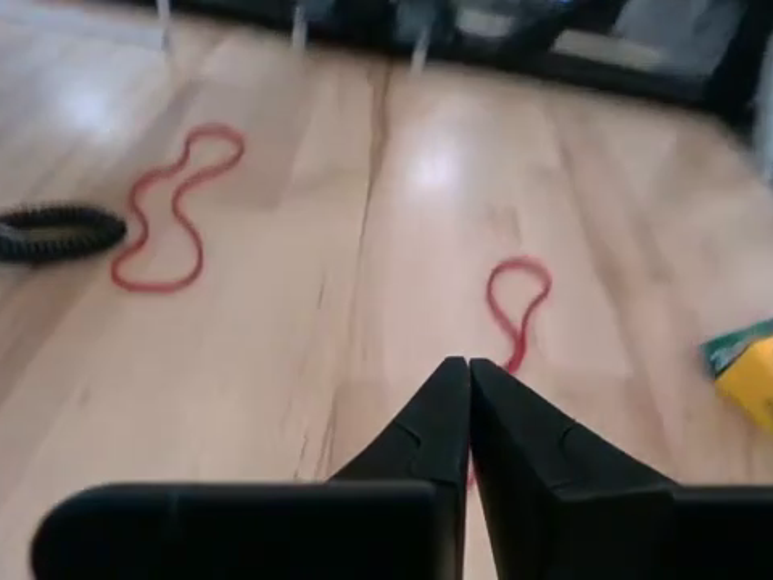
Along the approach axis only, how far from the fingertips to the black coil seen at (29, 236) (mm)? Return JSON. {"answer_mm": 118}
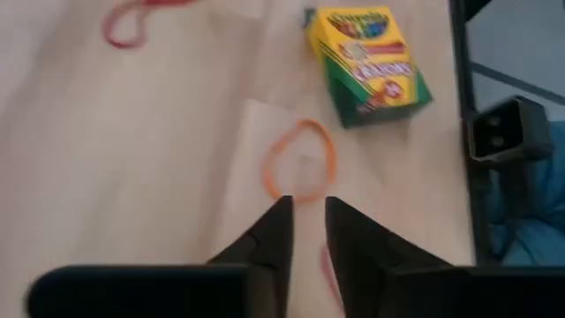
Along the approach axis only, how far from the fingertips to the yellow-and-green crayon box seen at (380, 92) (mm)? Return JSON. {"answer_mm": 119}
